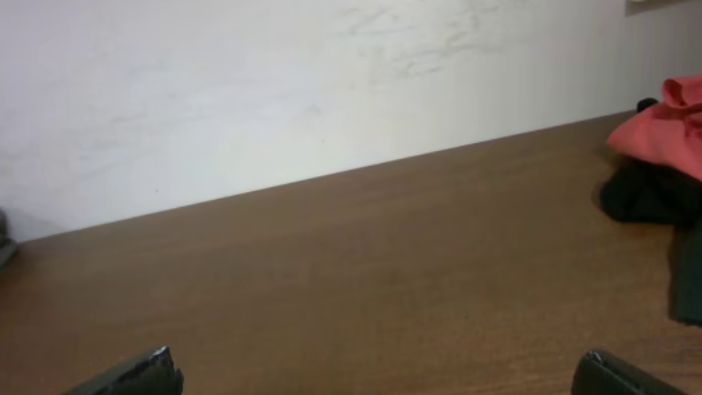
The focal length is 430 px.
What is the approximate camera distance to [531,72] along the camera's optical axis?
0.570 meters

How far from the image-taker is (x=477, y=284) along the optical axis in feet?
1.175

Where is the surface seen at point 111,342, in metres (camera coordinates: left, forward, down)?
(0.228, 0.416, 0.139)

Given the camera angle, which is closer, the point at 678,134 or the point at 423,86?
the point at 678,134

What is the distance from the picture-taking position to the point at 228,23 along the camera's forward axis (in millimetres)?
553

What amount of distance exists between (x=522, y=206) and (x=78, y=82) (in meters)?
0.584

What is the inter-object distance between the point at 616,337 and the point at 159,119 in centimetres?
59.2

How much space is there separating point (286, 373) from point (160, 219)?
413 mm

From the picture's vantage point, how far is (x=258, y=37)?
0.560 meters

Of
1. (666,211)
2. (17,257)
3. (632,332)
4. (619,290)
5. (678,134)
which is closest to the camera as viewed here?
(632,332)

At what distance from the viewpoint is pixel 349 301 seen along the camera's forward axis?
0.380m

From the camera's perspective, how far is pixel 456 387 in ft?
0.905

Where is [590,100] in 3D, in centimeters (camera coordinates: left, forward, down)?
(-33.4, 58.4, -13.6)

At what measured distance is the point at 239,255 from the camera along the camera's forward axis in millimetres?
503

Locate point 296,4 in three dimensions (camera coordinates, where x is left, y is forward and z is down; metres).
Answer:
(0.067, 0.541, -0.238)

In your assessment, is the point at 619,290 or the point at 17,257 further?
the point at 17,257

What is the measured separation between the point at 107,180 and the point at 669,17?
808mm

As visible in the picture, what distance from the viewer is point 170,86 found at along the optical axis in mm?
592

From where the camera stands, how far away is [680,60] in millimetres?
557

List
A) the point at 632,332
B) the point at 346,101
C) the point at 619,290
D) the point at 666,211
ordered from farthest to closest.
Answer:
the point at 346,101 > the point at 666,211 > the point at 619,290 > the point at 632,332

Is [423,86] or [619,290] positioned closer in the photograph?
[619,290]

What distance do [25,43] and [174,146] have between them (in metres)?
0.210

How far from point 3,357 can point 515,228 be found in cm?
52.6
